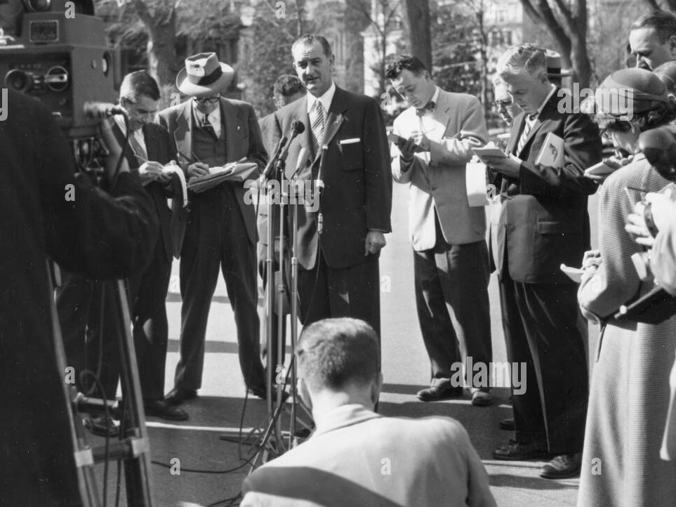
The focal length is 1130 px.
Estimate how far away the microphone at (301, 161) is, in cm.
668.4
